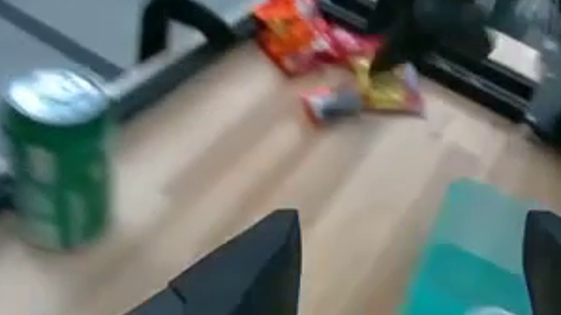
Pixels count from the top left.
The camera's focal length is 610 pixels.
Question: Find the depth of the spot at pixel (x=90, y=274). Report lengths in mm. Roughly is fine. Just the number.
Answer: 439

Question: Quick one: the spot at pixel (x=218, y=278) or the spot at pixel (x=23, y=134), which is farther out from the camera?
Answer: spot at pixel (x=23, y=134)

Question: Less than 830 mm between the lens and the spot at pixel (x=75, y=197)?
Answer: yep

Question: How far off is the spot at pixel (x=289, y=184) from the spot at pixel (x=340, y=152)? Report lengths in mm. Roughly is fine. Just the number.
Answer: 68

